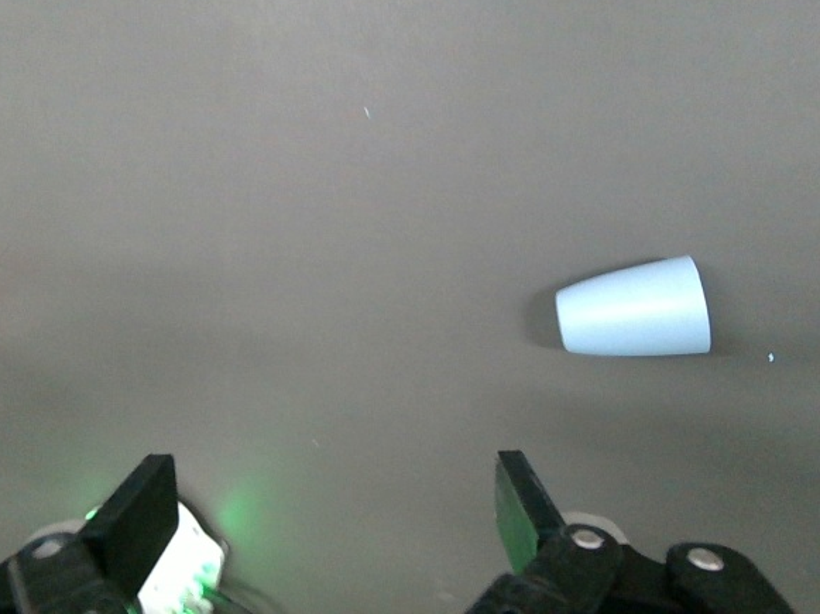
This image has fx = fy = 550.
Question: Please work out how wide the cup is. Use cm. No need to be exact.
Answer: I'd put it at 7 centimetres.

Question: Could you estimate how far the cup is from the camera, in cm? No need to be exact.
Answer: I'd estimate 42 centimetres.

